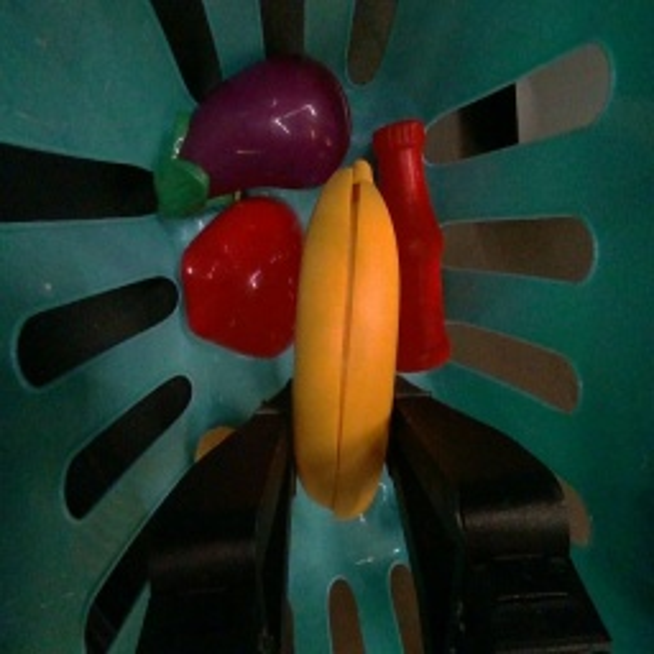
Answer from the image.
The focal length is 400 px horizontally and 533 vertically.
Question: depth of the spot at (x=195, y=568)
[centimeters] Answer in a sentence.
Answer: The z-distance from the camera to the spot at (x=195, y=568) is 6.9 cm.

Question: Say the depth of the spot at (x=473, y=532). [centimeters] Answer in a sentence.
Answer: The image puts the spot at (x=473, y=532) at a depth of 7.2 cm.

Question: Report the point-to-point distance between the spot at (x=195, y=573) and the spot at (x=205, y=604). [centimeters] Answer in a sentence.
Answer: A straight line from the spot at (x=195, y=573) to the spot at (x=205, y=604) would be 0.4 cm long.

Question: Checking: how far is the spot at (x=205, y=604) from my camera right now? [centimeters] Answer in a sentence.
Answer: The depth at the spot at (x=205, y=604) is 6.9 cm.

